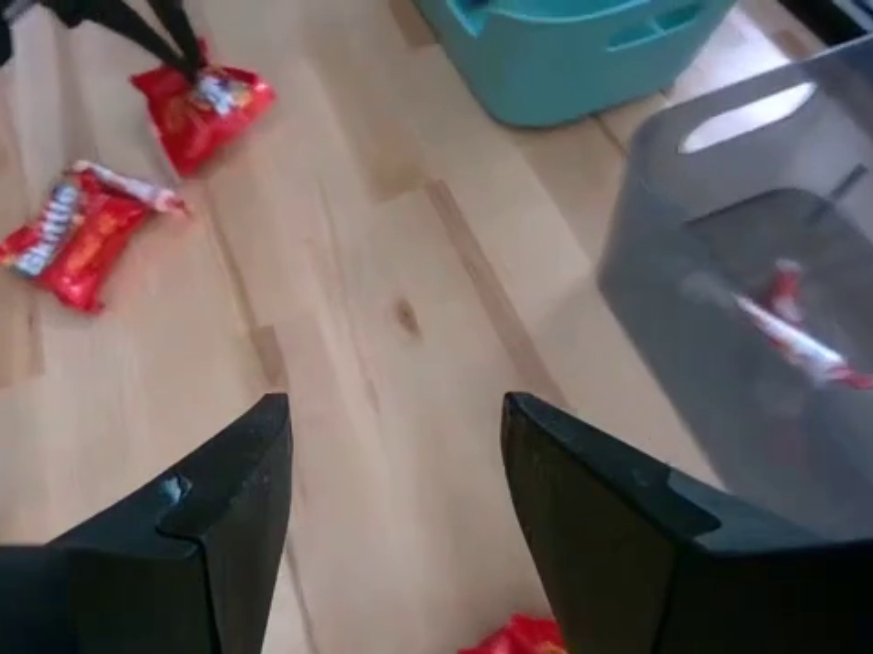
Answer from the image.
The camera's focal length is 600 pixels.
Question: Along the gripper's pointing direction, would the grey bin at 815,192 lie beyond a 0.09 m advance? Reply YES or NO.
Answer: YES

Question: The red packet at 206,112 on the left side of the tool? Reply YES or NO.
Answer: YES

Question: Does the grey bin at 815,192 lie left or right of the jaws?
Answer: right

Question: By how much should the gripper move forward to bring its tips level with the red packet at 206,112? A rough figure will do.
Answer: approximately 24 cm

